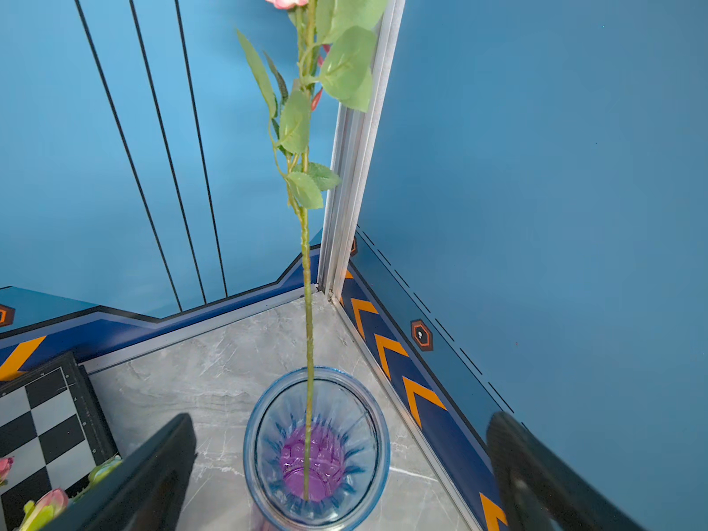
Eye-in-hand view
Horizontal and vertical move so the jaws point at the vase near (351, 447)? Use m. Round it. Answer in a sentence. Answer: The lateral and vertical move bringing the gripper in line with the vase is 0.01 m to the right and 0.13 m down.
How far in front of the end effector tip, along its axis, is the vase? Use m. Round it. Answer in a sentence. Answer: Looking down the gripper's axis, the fingertips are behind the vase by 0.08 m.
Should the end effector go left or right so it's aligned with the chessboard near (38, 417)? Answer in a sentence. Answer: With respect to the fingers, the chessboard is located on the left.
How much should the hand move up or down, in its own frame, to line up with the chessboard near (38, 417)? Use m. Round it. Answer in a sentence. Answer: The gripper's vertical error to the chessboard near (38, 417), expressed in its own frame, is 0.22 m down.
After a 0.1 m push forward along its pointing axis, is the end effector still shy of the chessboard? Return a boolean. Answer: True
